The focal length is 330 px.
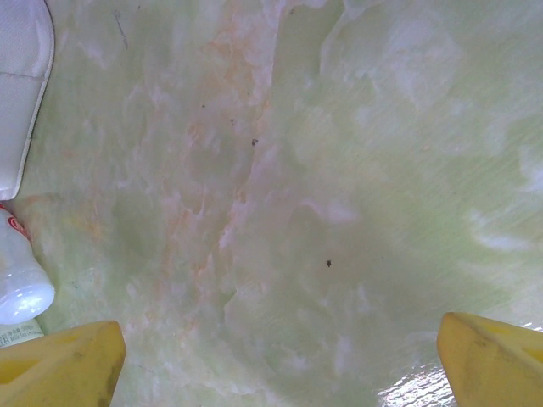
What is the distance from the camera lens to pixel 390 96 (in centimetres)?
13.0

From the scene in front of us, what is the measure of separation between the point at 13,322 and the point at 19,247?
8.0cm

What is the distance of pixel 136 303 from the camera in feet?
0.882

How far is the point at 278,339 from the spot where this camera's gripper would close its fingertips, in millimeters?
101

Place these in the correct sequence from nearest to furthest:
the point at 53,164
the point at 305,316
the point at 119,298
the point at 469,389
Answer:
the point at 469,389
the point at 305,316
the point at 119,298
the point at 53,164

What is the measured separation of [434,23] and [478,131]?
0.042 metres

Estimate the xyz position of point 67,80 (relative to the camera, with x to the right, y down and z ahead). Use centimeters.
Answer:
(-17.2, -10.2, 27.2)

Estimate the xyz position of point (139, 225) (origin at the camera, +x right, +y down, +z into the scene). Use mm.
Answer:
(-100, 16, 247)

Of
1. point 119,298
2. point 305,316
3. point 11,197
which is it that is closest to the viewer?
point 305,316

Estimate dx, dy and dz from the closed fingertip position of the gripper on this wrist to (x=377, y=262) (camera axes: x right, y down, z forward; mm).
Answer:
(43, -11, 52)

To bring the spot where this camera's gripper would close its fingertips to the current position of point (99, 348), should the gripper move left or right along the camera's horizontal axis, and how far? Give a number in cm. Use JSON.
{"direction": "left", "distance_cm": 4.6}

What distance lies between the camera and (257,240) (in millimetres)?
182

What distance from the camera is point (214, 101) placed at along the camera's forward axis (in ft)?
0.600

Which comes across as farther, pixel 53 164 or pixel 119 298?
pixel 53 164

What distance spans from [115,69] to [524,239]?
0.832ft

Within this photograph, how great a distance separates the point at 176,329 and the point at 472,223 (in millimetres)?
206

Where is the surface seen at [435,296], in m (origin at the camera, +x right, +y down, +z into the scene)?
(0.065, 0.037, 0.133)

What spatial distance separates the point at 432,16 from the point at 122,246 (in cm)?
25.3

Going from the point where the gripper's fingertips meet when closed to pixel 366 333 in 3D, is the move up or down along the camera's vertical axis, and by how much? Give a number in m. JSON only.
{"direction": "down", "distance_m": 0.024}

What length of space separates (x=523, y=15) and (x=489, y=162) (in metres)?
0.046

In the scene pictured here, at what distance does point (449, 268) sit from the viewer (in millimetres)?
128

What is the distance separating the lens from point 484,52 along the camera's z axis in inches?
4.33

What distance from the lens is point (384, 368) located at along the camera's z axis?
151 millimetres

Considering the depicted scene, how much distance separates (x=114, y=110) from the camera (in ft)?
0.784

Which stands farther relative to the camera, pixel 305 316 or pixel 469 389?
pixel 305 316

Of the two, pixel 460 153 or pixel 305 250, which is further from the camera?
pixel 305 250

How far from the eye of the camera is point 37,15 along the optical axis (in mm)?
259
